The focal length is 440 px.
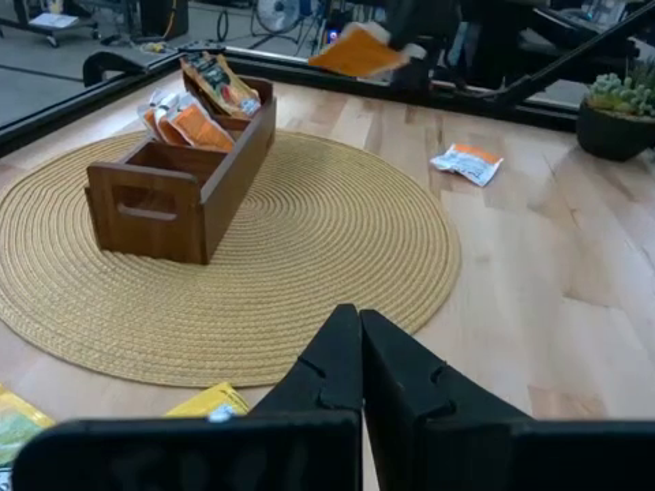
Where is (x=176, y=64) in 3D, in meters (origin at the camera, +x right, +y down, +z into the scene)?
(-0.232, -0.278, 0.678)

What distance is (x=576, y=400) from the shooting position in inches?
9.71

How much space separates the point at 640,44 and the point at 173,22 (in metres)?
3.299

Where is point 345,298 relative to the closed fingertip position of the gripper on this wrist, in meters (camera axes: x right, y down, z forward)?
(0.003, 0.015, 0.186)

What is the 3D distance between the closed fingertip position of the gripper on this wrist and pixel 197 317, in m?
0.181

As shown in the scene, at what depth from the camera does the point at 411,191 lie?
431 millimetres

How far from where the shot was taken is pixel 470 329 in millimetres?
285

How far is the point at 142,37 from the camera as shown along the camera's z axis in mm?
3204

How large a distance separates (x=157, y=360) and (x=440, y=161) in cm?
37.5

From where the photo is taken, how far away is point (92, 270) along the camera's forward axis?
0.291 m

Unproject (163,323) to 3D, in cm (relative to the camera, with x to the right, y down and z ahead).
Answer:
(-9.7, 4.6, 25.9)

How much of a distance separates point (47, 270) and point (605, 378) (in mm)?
356

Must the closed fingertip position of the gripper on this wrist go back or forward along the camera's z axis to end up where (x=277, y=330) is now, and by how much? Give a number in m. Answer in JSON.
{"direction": "forward", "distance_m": 0.156}

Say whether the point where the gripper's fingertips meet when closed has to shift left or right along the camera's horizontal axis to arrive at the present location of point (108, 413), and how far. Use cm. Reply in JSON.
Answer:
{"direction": "left", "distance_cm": 11.4}

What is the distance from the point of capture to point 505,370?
259mm

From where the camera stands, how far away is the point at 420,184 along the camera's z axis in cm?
44.9

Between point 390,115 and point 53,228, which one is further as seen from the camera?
point 390,115

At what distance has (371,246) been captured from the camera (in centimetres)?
34.9

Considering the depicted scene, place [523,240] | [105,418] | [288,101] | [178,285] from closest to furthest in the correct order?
[105,418] → [178,285] → [523,240] → [288,101]

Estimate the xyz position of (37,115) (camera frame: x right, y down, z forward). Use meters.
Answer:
(-0.297, -0.133, 0.446)

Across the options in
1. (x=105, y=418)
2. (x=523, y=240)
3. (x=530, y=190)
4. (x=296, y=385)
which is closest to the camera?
(x=296, y=385)

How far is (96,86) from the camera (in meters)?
0.538

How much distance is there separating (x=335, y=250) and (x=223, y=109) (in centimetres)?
18.4

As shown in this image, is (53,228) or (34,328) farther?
(53,228)

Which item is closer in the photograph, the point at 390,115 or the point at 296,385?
the point at 296,385

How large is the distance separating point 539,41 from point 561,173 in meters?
0.480

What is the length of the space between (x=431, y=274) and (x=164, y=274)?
0.621 ft
